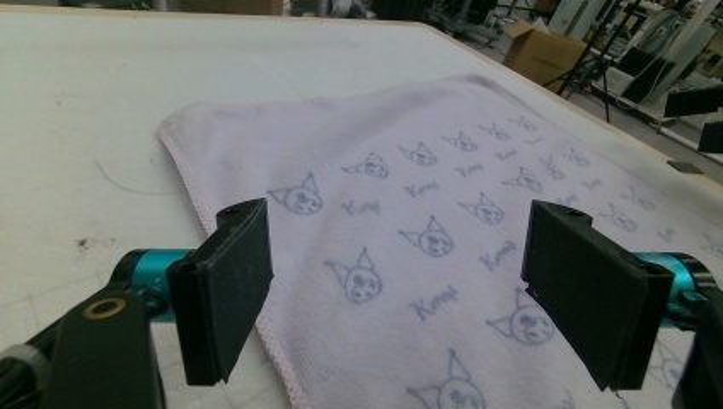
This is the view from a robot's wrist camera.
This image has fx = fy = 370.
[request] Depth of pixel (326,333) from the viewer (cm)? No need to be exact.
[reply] 15 cm.
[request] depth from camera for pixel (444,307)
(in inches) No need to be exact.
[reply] 7 in.
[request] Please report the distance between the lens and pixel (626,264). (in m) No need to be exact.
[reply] 0.07 m.
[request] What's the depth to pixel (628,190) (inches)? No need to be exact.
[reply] 13 in.
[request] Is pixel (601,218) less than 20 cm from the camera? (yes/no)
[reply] No.
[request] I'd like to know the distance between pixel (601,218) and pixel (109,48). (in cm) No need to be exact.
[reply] 38 cm.
